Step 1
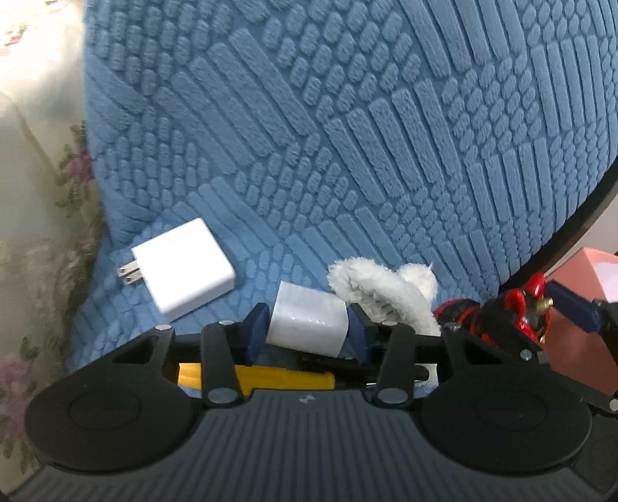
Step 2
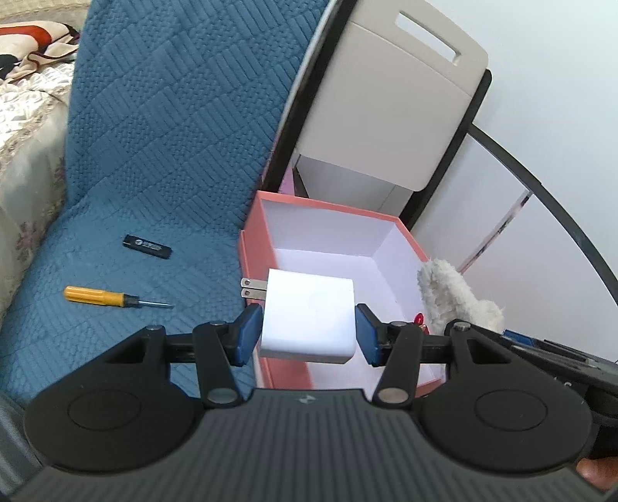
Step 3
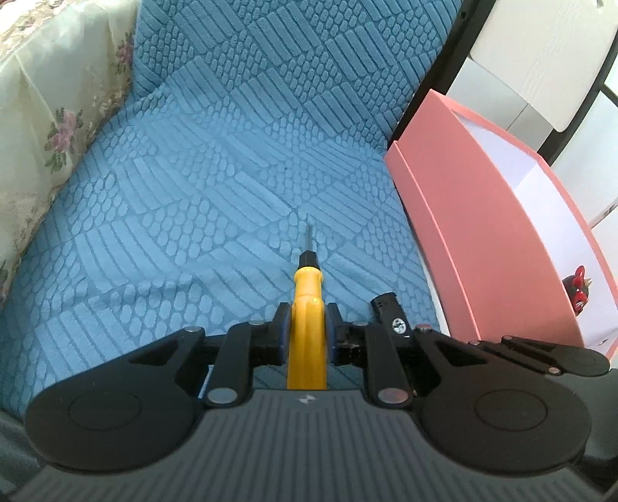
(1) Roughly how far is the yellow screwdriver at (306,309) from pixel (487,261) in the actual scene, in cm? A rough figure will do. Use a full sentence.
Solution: The straight-line distance between the yellow screwdriver at (306,309) and pixel (487,261) is 18 cm.
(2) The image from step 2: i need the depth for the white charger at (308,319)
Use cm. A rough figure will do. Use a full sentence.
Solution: The picture puts the white charger at (308,319) at a depth of 14 cm.
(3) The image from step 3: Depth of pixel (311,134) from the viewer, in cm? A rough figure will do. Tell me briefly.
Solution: The picture puts pixel (311,134) at a depth of 36 cm.
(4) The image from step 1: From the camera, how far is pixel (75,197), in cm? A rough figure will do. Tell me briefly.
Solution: The depth of pixel (75,197) is 15 cm.
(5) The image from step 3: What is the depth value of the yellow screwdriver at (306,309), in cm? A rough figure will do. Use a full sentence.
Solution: The picture puts the yellow screwdriver at (306,309) at a depth of 14 cm.
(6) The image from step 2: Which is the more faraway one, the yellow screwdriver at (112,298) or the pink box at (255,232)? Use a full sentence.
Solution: Checking the yellow screwdriver at (112,298) against the pink box at (255,232), the farther from the camera turns out to be the pink box.
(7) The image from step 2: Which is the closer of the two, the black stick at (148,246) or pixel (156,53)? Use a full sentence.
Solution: When the black stick at (148,246) and pixel (156,53) are compared by distance to the camera, the closer is pixel (156,53).
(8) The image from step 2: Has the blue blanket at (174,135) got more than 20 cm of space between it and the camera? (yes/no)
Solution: Yes.
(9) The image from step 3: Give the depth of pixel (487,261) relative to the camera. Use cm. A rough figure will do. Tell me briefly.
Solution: Along the camera's viewing axis, pixel (487,261) is 22 cm out.
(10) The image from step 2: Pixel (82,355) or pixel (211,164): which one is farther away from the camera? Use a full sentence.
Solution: Looking at pixel (82,355) and pixel (211,164), the one further back is pixel (211,164).
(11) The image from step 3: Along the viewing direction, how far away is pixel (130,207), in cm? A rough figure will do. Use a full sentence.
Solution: Relative to the camera, pixel (130,207) sits at a depth of 21 cm.
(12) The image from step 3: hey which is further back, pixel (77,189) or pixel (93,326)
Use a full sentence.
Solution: In terms of distance to the camera, between pixel (77,189) and pixel (93,326) the larger belongs to pixel (77,189).
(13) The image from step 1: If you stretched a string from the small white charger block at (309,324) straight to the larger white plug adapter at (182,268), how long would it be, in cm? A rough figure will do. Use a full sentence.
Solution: From the small white charger block at (309,324) to the larger white plug adapter at (182,268) it is 9 cm.
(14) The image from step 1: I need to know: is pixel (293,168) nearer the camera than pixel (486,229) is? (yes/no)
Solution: Yes.
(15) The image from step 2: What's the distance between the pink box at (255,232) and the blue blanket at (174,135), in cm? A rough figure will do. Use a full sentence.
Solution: Measured in 3D, the distance from the pink box at (255,232) to the blue blanket at (174,135) is 21 cm.
